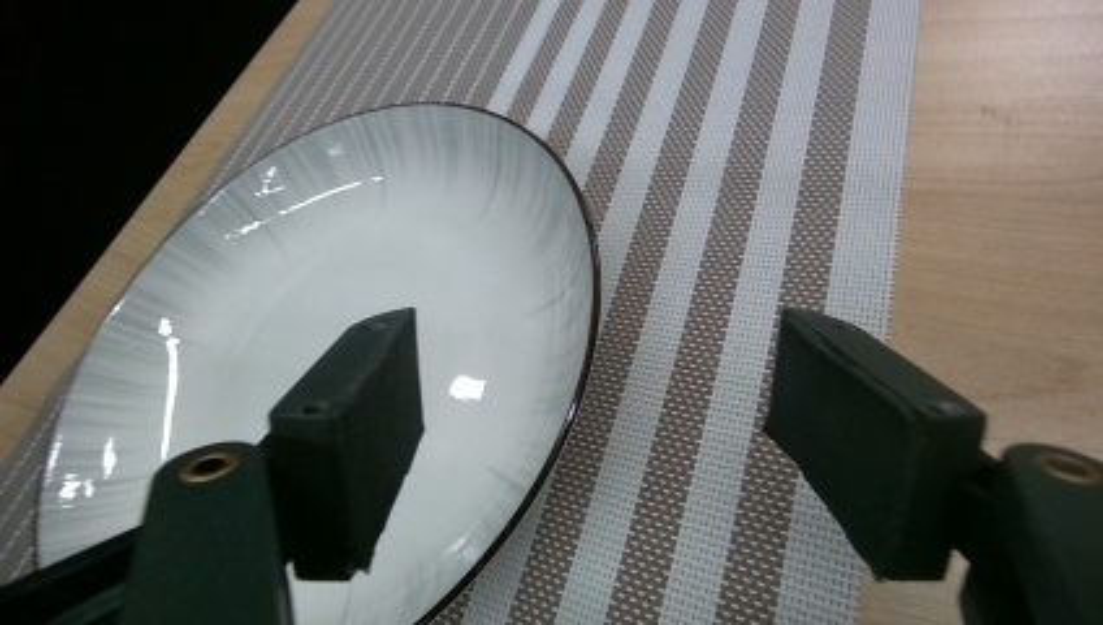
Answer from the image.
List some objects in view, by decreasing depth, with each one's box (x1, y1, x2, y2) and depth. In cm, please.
1. white plate: [39, 104, 598, 622]; 19.3 cm
2. striped woven placemat: [0, 0, 918, 622]; 17.6 cm

